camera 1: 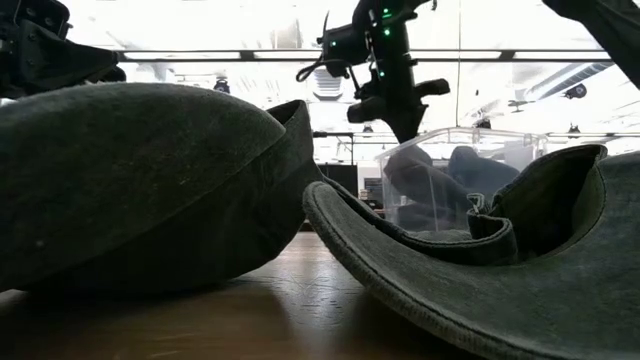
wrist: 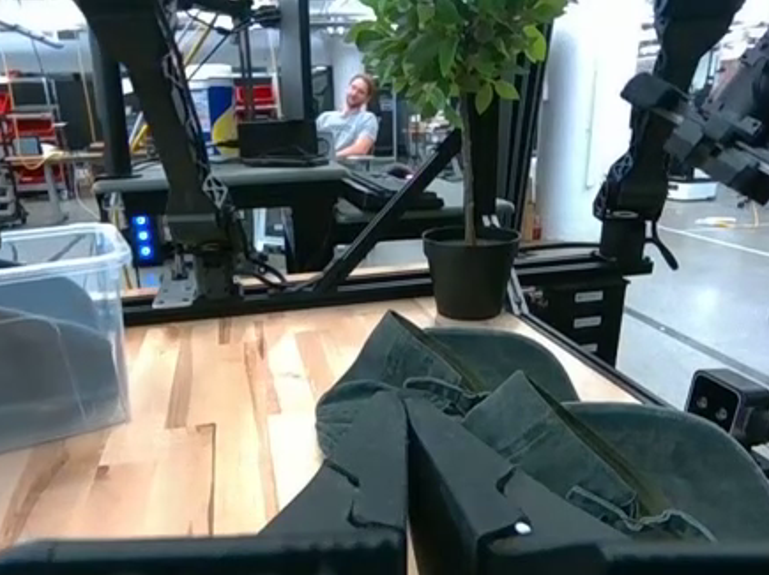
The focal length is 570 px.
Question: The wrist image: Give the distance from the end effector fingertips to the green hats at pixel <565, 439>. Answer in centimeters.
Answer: 28.6 cm.

